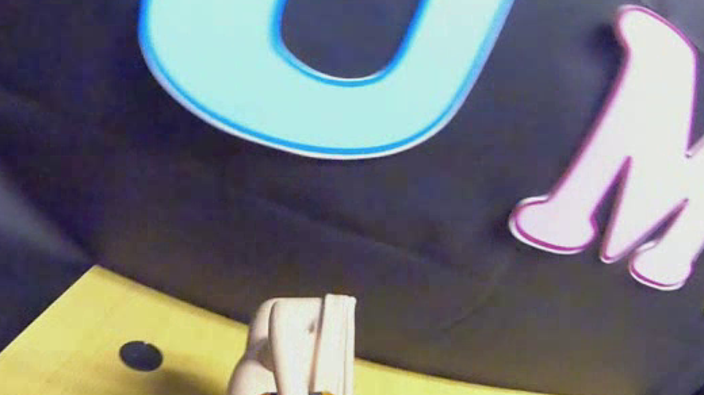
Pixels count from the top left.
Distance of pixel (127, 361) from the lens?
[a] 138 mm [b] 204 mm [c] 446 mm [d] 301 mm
[c] 446 mm
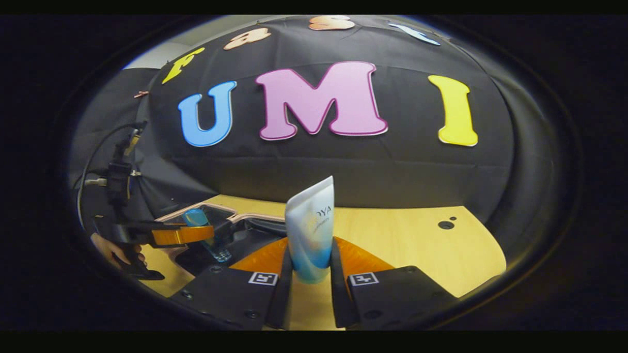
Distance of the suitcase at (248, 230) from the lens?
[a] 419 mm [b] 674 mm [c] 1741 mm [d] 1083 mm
[a] 419 mm
